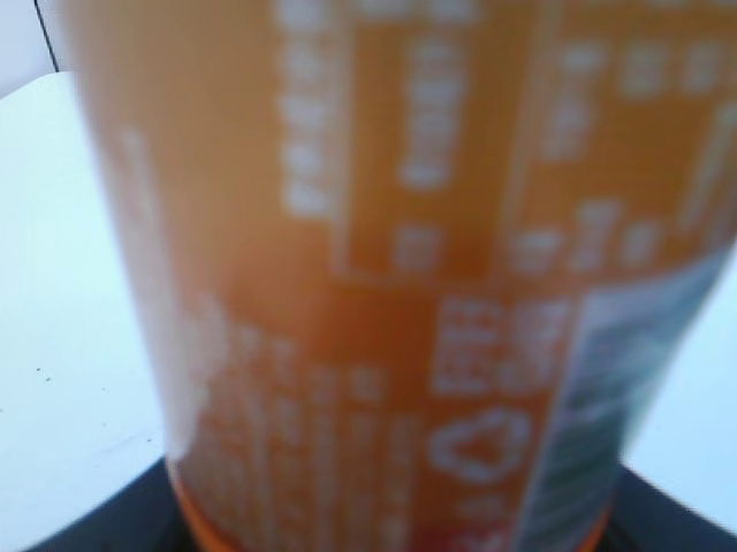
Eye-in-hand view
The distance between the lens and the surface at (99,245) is 12.0 in.
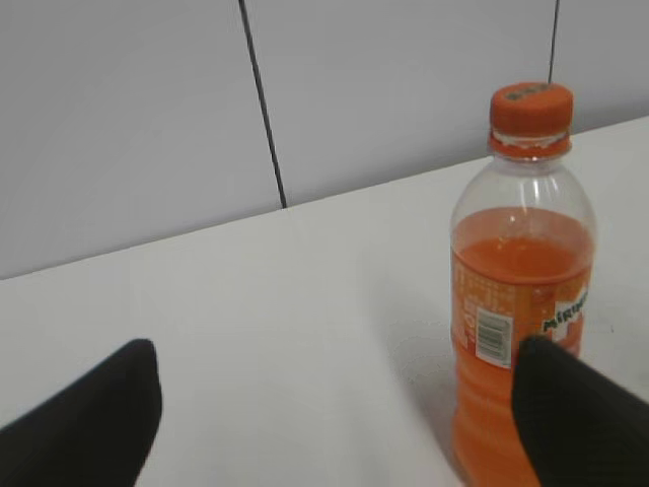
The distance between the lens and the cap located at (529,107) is 7.4 in.
